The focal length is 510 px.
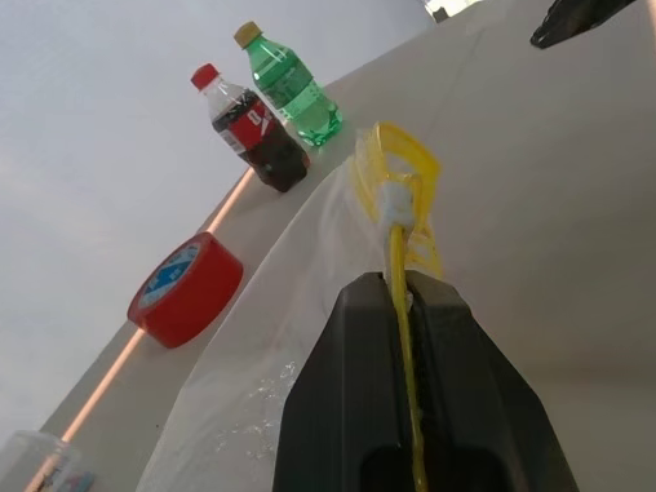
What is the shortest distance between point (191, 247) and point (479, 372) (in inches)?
18.80

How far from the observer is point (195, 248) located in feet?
1.662

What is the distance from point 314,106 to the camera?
2.146 ft

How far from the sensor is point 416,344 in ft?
0.243

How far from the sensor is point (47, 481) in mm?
374

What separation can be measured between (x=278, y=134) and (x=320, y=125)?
0.076 metres

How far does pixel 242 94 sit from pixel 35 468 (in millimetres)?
415

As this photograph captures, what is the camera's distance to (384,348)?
0.069m

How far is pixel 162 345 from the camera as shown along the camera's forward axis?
1.585 feet

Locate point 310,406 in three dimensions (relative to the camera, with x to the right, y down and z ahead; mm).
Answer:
(-2, 21, 65)

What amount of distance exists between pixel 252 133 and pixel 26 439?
37.6cm

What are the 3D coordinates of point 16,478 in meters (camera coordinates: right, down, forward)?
(-0.240, 0.179, 0.395)

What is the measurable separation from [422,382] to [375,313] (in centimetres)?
1.2

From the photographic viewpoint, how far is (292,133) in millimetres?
761

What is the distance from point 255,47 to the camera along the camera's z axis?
609 millimetres

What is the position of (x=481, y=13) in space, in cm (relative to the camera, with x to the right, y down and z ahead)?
(18.9, -28.8, 62.0)

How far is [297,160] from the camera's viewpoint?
639 millimetres
